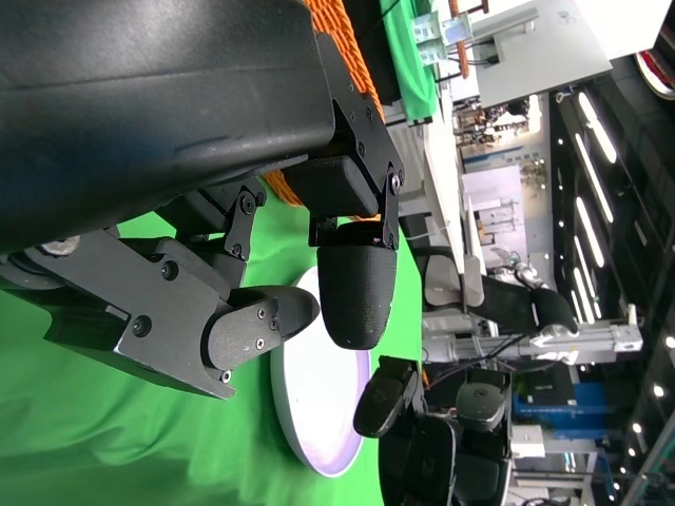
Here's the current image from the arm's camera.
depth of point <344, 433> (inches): 17
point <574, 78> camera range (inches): 45
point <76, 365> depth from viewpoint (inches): 8
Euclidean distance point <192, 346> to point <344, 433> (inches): 15
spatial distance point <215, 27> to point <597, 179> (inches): 211
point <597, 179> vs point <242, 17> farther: point <597, 179>
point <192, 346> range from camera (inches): 3
